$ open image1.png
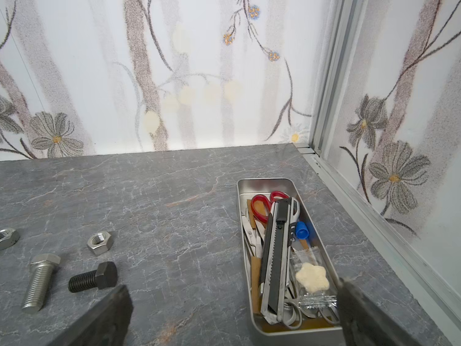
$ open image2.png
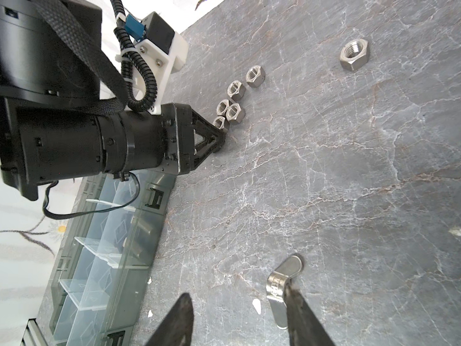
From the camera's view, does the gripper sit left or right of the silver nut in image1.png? Right
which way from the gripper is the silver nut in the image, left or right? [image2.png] Right
